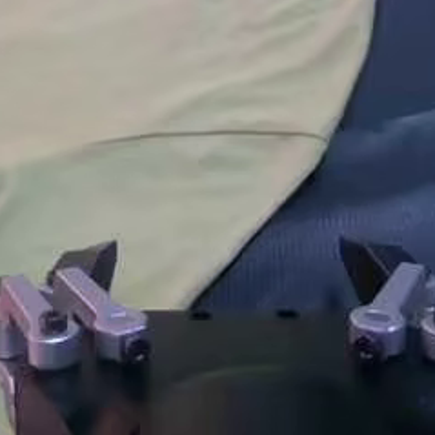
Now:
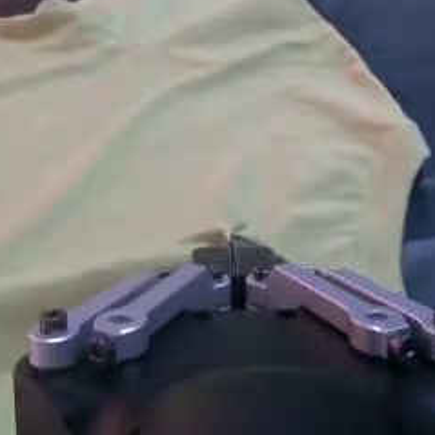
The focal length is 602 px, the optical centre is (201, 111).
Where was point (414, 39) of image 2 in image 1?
out of view
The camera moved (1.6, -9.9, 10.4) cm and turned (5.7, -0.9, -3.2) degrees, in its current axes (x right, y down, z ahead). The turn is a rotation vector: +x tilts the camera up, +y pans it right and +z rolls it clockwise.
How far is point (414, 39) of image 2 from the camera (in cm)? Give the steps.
Same point in image 1: out of view, so can't triangulate
Depth by eye ~ 40.2 cm
